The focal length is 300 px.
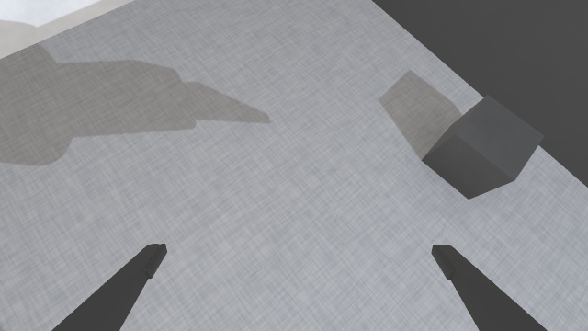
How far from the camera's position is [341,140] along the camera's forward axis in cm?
24.2

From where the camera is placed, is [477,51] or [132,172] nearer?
[132,172]

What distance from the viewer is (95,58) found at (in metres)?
0.248

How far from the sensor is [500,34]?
421mm

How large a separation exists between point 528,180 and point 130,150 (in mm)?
317

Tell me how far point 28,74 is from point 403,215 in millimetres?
314

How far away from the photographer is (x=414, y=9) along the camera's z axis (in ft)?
1.640

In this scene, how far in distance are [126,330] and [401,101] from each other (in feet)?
0.863

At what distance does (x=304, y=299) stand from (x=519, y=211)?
18.2cm

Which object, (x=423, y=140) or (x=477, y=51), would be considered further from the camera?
(x=477, y=51)

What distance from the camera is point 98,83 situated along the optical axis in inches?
9.43

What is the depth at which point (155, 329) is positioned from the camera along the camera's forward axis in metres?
0.181

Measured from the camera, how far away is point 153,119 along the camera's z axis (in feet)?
0.763

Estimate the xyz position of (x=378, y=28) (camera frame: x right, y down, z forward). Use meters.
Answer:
(0.083, -0.134, 0.291)

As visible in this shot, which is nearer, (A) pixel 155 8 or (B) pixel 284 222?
(B) pixel 284 222

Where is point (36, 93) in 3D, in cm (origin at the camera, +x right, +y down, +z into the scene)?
(-20.0, -5.6, 23.1)

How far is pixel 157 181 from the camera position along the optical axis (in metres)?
0.215
